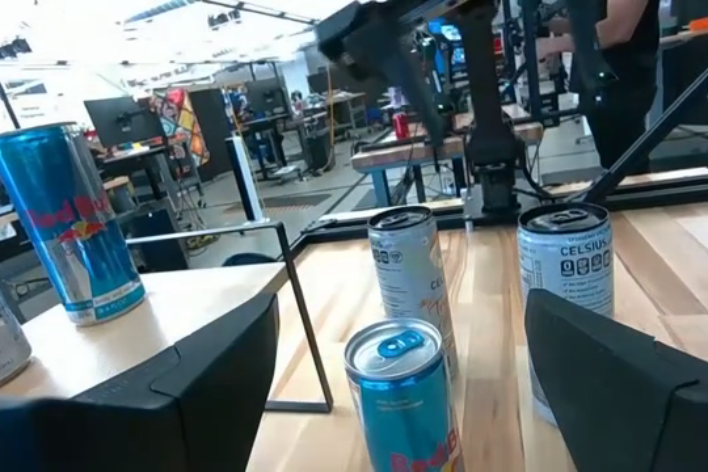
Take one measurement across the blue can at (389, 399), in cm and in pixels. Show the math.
Actual size ≈ 4.9 cm
Edge pixels: (355, 405), (450, 390)
Size in the image = √((450 − 355)² + (405 − 390)²) = 96 px
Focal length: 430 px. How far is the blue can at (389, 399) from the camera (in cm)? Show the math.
Depth = focal length × actual size / size in the image = 430 × 4.9 / 96 = 21.9 cm
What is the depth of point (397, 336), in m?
0.229
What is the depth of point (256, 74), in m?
5.105
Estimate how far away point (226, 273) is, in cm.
34.6
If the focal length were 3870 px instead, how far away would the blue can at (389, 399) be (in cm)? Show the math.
Depth = focal length × actual size / size in the image = 3870 × 4.9 / 96 = 197.5 cm
